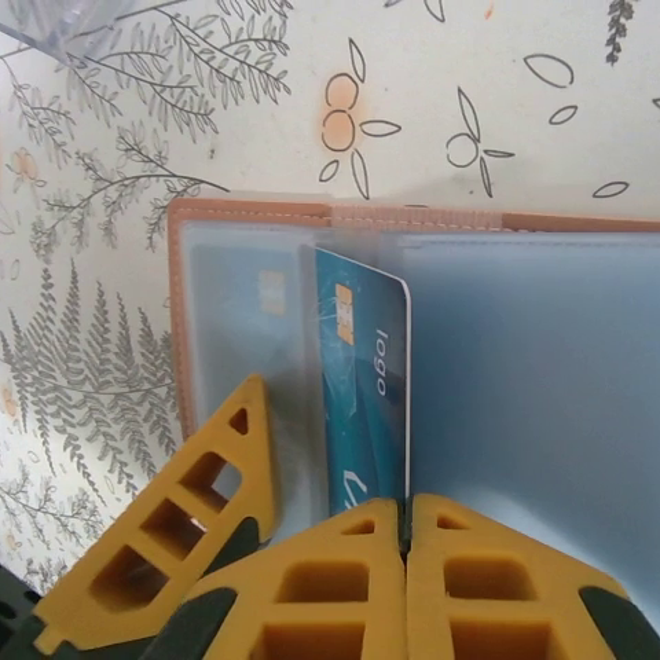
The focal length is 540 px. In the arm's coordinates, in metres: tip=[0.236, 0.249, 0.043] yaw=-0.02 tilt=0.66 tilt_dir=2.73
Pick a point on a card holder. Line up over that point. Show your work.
Card holder: at (567, 413)
Where the gripper would land: (471, 473)
Gap right in the picture ≈ 0.020 m
Gap up in the picture ≈ 0.017 m
Picture right, in the arm's axes = (cos(yaw), sin(yaw)) = (cos(-0.02), sin(-0.02)) = (1.000, -0.020)
Picture up, in the arm's axes = (-sin(yaw), cos(yaw)) = (0.020, 1.000)
Move = gap right × picture right + gap up × picture up = 0.020 × (1.000, -0.020) + 0.017 × (0.020, 1.000) = (0.020, 0.017) m
Target = tip + move = (0.236, 0.249) + (0.020, 0.017) = (0.256, 0.266) m
Length of the move = √(0.020² + 0.017²) = 0.026 m
Lined up already (within 0.02 m)? 0.026 ≥ 0.02, so no
